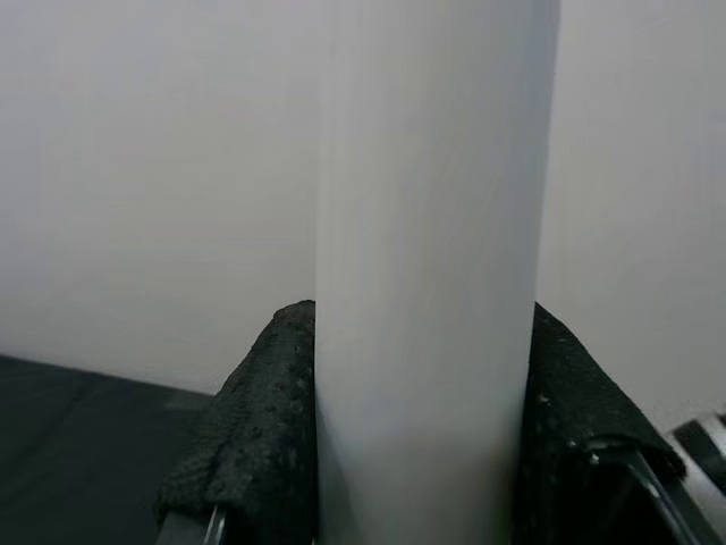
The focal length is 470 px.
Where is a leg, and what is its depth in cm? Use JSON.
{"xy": [425, 285], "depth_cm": 5.8}
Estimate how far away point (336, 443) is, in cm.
6.6
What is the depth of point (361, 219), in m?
0.061
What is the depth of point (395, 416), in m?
0.061
